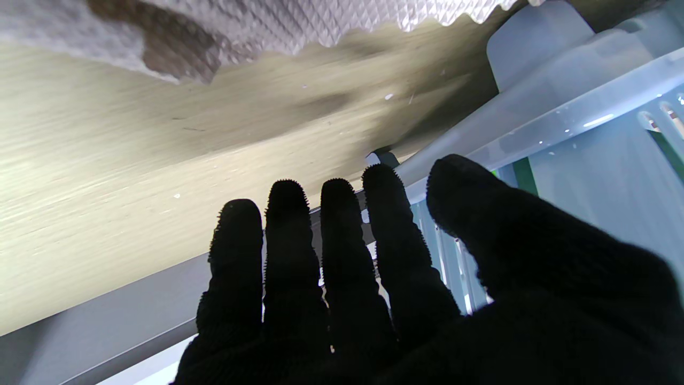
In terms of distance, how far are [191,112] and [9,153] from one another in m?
0.059

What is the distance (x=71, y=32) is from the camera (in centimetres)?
5.4

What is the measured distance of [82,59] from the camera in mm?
78

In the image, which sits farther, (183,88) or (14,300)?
(14,300)

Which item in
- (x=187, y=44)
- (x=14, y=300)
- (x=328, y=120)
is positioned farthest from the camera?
(x=14, y=300)

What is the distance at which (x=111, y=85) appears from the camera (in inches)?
3.53

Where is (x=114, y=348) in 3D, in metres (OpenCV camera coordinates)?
(-0.360, 0.247, 0.449)

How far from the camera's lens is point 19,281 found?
220 mm

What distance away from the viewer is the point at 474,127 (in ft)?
0.562

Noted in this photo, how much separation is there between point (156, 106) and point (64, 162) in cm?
4.7

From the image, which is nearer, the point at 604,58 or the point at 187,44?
the point at 187,44

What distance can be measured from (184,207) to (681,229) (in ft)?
0.910

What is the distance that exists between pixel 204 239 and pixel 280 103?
28.3 cm

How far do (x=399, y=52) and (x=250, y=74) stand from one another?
76mm

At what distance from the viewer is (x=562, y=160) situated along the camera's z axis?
134 mm

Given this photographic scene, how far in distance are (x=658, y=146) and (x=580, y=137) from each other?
0.026m

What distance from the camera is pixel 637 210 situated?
0.117 meters

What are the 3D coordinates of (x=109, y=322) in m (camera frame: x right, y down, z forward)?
(-0.373, 0.209, 0.456)

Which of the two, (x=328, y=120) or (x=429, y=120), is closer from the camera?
(x=328, y=120)

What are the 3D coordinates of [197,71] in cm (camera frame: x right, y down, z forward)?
(-4.5, -3.6, 8.8)

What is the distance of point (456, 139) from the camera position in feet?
0.603

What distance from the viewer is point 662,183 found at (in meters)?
0.114

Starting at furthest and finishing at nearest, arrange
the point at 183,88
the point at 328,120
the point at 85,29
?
the point at 328,120, the point at 183,88, the point at 85,29
